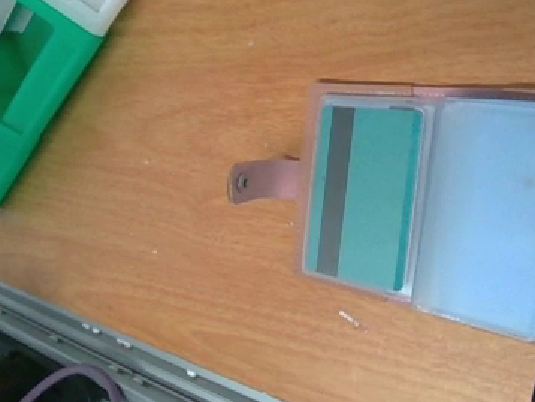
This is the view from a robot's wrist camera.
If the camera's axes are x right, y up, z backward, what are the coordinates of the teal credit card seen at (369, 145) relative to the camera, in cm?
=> (5.4, 2.4, -28.4)
